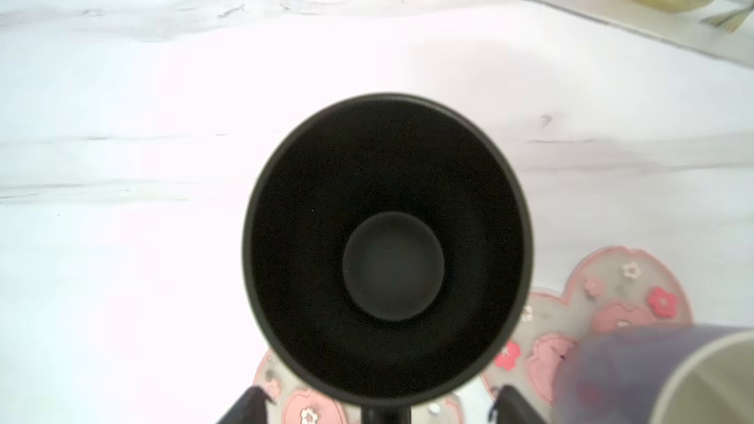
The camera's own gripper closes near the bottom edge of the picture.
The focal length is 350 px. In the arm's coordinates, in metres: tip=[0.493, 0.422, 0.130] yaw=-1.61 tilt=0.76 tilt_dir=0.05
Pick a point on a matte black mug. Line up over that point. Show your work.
Matte black mug: at (388, 253)
Going straight down, the gripper lands at: (374, 404)
Gap right in the picture ≈ 0.001 m
Gap up in the picture ≈ 0.055 m
Picture right, in the arm's axes = (cos(yaw), sin(yaw)) = (cos(-1.61), sin(-1.61)) = (-0.039, -0.999)
Picture up, in the arm's axes = (-sin(yaw), cos(yaw)) = (0.999, -0.039)
Move = gap right × picture right + gap up × picture up = 0.001 × (-0.039, -0.999) + 0.055 × (0.999, -0.039) = (0.055, -0.003) m
Target = tip + move = (0.493, 0.422) + (0.055, -0.003) = (0.548, 0.419) m
Distance to move = √(0.055² + (-0.003)²) = 0.055 m
Lined up before moving (within 0.02 m)? 0.055 ≥ 0.02, so no
